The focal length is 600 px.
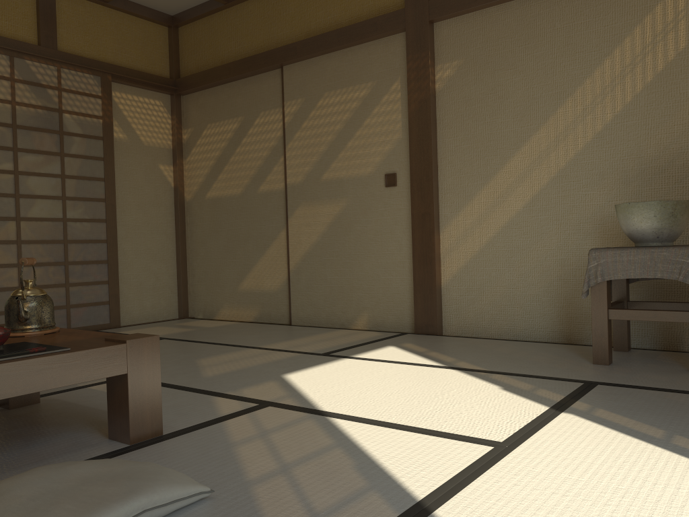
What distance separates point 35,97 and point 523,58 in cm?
375

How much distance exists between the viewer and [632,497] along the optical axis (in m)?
1.46

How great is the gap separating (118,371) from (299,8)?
12.9 feet

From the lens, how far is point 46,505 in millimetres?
1324

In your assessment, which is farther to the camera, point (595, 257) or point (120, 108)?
point (120, 108)

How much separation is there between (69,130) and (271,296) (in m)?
2.20

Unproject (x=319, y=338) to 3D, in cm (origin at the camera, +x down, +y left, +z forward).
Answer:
(57, 18, 426)

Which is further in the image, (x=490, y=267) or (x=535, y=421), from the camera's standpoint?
(x=490, y=267)

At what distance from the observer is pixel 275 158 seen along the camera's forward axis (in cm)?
526

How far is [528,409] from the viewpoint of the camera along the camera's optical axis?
2.26m

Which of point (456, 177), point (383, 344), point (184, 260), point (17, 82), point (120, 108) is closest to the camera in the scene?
point (383, 344)

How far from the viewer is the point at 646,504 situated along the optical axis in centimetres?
141

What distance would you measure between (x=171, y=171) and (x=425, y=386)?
4118 mm

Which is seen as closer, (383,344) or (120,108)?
(383,344)

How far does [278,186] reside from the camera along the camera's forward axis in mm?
5250

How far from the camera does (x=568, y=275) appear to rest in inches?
148

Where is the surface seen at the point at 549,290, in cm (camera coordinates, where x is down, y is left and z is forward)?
(20, -131, 382)

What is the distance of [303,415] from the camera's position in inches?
89.5

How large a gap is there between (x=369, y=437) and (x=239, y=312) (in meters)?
3.77

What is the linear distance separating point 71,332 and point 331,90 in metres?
3.15

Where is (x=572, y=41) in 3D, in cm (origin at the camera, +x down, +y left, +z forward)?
(-134, -141, 369)

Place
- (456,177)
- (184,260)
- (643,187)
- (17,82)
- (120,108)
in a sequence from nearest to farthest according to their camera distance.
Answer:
(643,187)
(456,177)
(17,82)
(120,108)
(184,260)

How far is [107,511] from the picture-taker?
1.29m
